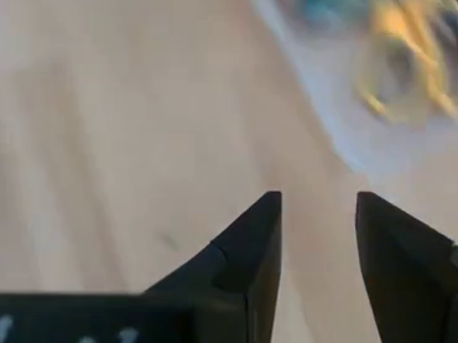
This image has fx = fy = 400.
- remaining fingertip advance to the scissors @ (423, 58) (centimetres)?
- 15.3cm forward.
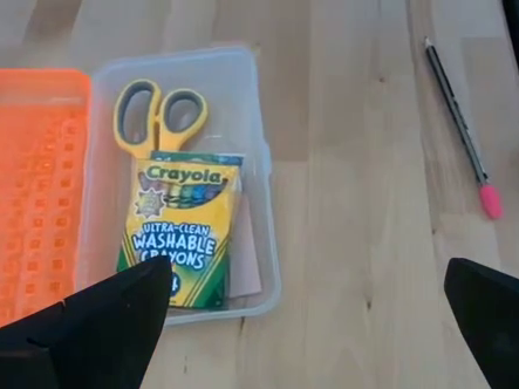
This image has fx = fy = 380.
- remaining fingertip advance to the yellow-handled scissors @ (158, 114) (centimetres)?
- 22.9cm forward.
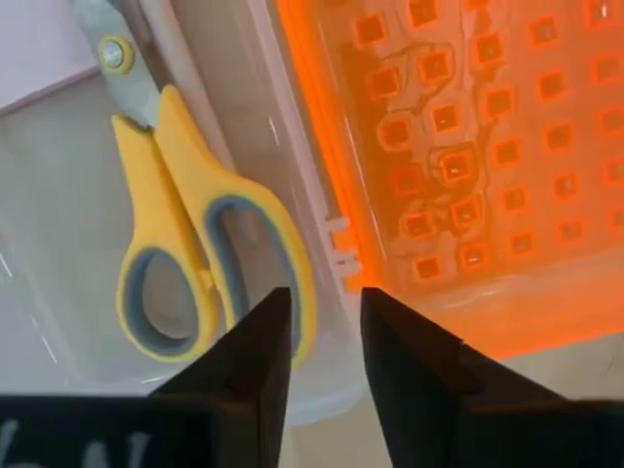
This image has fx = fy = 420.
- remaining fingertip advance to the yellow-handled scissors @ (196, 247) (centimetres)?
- 3.7cm forward.
